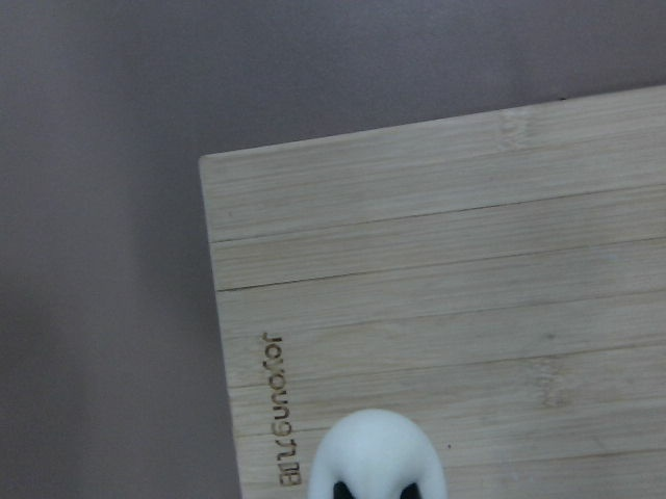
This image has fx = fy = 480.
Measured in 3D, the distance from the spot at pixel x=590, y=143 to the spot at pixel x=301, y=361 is 16.3cm.
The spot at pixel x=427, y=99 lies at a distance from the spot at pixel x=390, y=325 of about 10.9cm.
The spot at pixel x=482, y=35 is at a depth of 22.7cm.
